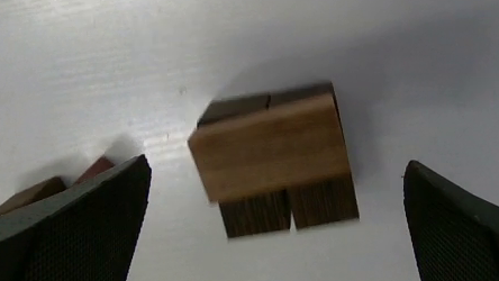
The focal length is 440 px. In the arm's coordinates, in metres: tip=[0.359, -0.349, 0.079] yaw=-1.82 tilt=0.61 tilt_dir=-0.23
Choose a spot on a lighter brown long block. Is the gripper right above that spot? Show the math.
Lighter brown long block: pixel (287, 145)
Where the gripper would land: (277, 143)
Error right in the image ≈ 0.004 m
Error up in the image ≈ 0.000 m
Image right, in the arm's axes = (cos(yaw), sin(yaw)) = (cos(-1.82), sin(-1.82)) = (-0.247, -0.969)
Image up, in the arm's axes = (-sin(yaw), cos(yaw)) = (0.969, -0.247)
Move = error right × image right + error up × image up = 0.004 × (-0.247, -0.969) + 0.000 × (0.969, -0.247) = (-0.001, -0.004) m
Goal = tip + move = (0.359, -0.349) + (-0.001, -0.004) = (0.358, -0.353) m
Distance to move = √((-0.001)² + (-0.004)²) = 0.004 m
Lined up (within 0.02 m)? 0.004 < 0.02, so yes
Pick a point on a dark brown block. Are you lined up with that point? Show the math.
Dark brown block: pixel (260, 215)
Where the gripper would land: (277, 143)
Error right in the image ≈ -0.009 m
Error up in the image ≈ -0.039 m
Image right, in the arm's axes = (cos(yaw), sin(yaw)) = (cos(-1.82), sin(-1.82)) = (-0.247, -0.969)
Image up, in the arm's axes = (-sin(yaw), cos(yaw)) = (0.969, -0.247)
Move = error right × image right + error up × image up = -0.009 × (-0.247, -0.969) + (-0.039) × (0.969, -0.247) = (-0.036, 0.018) m
Goal = tip + move = (0.359, -0.349) + (-0.036, 0.018) = (0.323, -0.331) m
Distance to move = √((-0.036)² + 0.018²) = 0.040 m
Lined up (within 0.02 m)? 0.040 ≥ 0.02, so no
